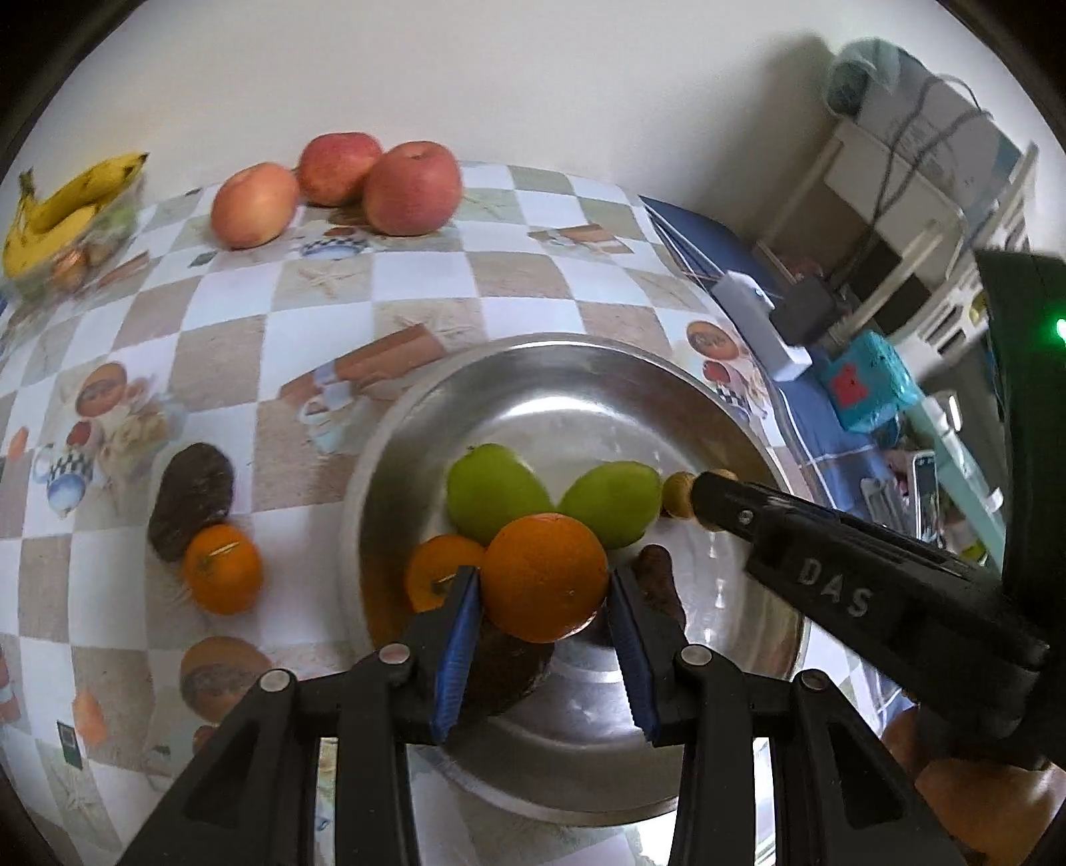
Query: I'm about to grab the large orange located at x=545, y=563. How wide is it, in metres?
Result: 0.037 m
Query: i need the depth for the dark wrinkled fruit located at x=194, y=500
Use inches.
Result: 4.9 in
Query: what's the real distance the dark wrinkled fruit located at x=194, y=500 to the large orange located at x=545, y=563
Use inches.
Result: 5.8 in
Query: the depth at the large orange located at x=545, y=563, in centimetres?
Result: 11.1 cm
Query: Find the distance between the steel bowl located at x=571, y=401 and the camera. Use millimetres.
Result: 226 mm
